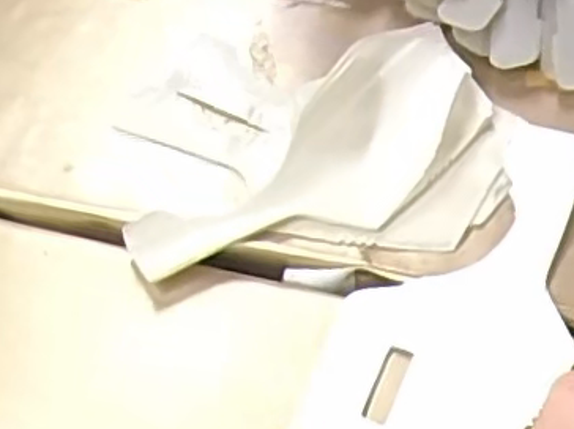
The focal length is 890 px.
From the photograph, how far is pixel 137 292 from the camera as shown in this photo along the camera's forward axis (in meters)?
0.392

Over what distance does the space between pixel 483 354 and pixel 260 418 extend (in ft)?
0.310

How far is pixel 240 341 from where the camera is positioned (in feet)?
1.242

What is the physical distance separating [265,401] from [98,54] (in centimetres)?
20.8

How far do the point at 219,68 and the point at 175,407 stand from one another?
0.178m

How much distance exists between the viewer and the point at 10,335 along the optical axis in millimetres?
389

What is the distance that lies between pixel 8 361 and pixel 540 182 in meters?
0.245

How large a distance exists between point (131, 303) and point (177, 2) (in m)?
0.183

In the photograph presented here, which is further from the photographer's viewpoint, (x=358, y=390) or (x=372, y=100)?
(x=372, y=100)

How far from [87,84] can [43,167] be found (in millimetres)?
52

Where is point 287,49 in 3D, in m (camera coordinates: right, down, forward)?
(0.000, -0.086, 0.466)

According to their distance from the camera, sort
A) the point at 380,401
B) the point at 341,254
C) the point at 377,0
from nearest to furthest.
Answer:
the point at 380,401 < the point at 341,254 < the point at 377,0

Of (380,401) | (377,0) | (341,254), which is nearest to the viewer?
(380,401)

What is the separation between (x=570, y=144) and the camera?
0.394 meters

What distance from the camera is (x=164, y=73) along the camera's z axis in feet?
1.490

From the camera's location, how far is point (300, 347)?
372 mm

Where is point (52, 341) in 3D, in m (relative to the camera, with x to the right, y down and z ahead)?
(-0.101, 0.055, 0.387)

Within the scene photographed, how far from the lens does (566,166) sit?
39.2 cm

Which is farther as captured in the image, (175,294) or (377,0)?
(377,0)

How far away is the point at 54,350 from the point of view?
38.5 cm

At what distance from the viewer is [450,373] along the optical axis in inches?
14.22

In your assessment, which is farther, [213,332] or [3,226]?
[3,226]

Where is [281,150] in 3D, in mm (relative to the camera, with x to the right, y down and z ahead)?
(-3, -30, 418)
